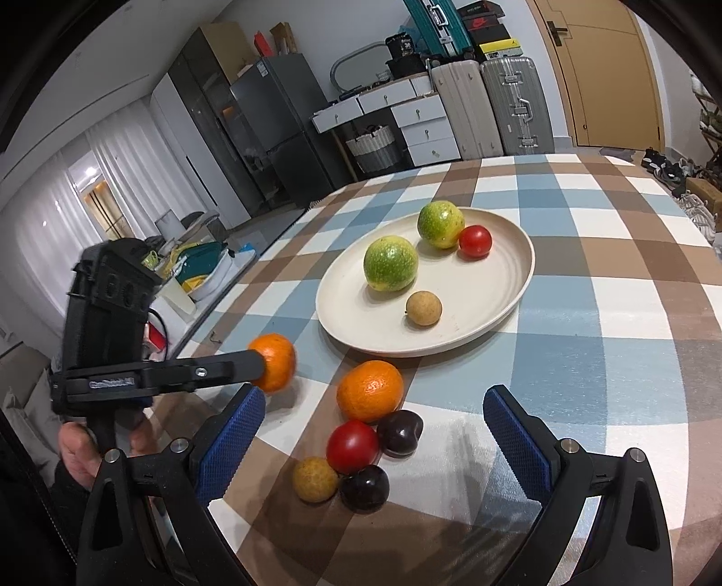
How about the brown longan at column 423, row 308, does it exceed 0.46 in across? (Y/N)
Y
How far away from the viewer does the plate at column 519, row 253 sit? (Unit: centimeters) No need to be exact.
roughly 21 cm
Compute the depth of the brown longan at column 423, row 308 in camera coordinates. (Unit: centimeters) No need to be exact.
roughly 20 cm
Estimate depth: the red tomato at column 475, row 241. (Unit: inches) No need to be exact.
roughly 9 in
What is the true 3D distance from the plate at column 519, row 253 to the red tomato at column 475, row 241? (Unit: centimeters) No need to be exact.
roughly 4 cm
